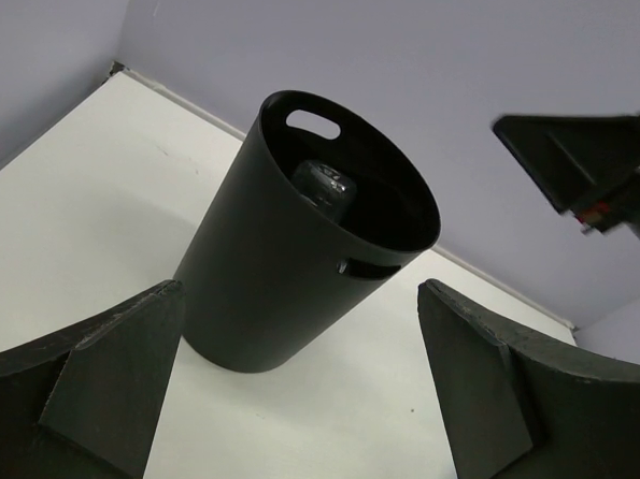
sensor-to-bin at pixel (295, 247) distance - 12.8 in
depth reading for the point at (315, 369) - 20.5 in
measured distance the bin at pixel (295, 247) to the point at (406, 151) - 20.7 in
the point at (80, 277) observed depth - 17.0 in
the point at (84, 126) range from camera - 22.4 in
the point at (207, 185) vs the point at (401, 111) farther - the point at (401, 111)
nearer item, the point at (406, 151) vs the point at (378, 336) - the point at (378, 336)
